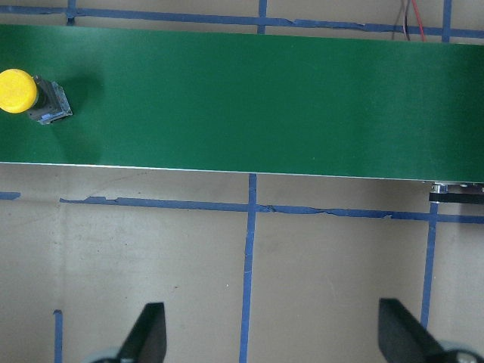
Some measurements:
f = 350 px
the yellow button located at <17, 85> horizontal side vs hand: left
fingertip approach distance the yellow button located at <17, 85>: 16.9 cm
